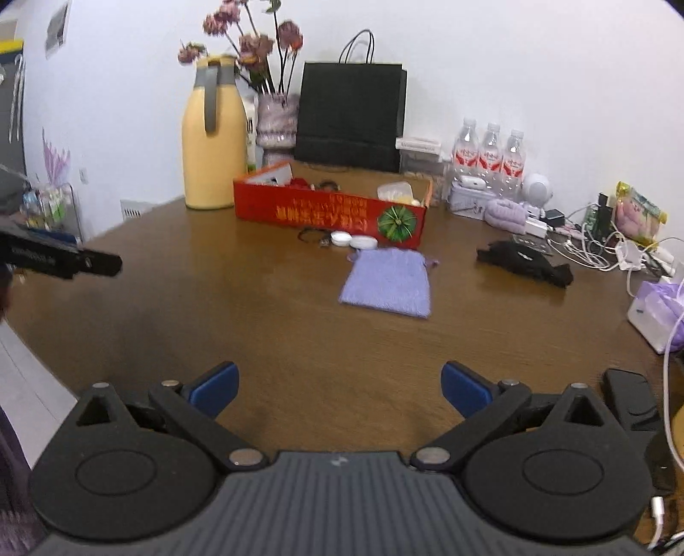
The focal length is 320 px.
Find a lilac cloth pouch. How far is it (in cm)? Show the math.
Location: (387, 282)
Edges: (350, 271), (430, 287)
Apparent span = √((430 - 350)² + (287 - 271)²) = 82 px
True span ≈ 9.9 cm
Distance from the camera = focal length × true span / apparent span = 320 × 9.9 / 82 = 38.6 cm
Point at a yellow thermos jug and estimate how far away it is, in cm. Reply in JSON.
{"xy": [213, 137], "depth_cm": 52.2}
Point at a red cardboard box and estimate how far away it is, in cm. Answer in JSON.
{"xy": [329, 211], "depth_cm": 48.6}
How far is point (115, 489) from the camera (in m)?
0.036
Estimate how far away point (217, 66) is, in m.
0.471
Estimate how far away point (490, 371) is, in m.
0.266
